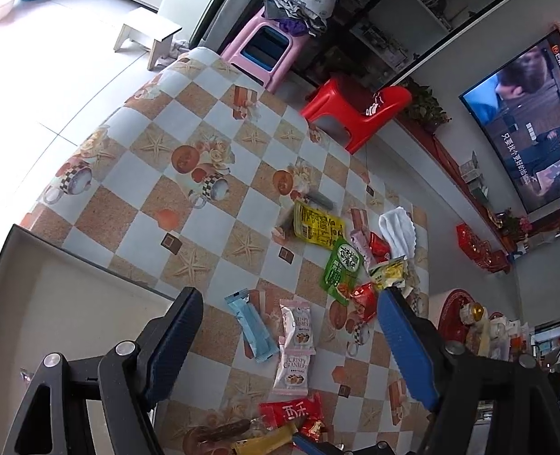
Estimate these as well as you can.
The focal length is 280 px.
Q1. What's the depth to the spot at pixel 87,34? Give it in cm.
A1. 92 cm from the camera.

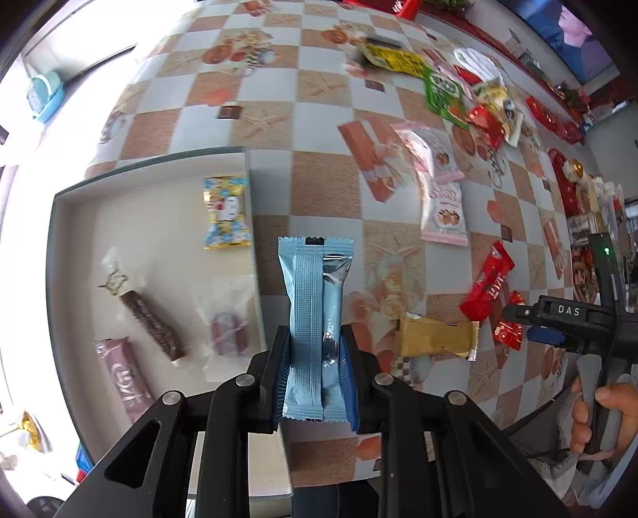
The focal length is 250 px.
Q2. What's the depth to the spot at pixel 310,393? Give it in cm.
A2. 10 cm from the camera.

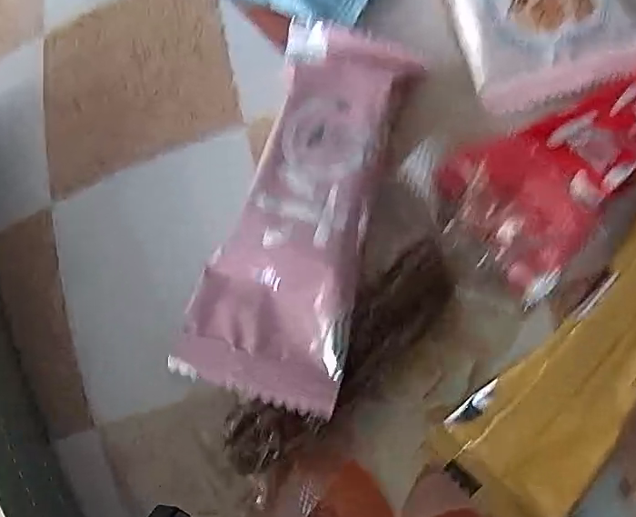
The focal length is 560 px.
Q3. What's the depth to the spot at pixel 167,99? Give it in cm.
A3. 17 cm from the camera.

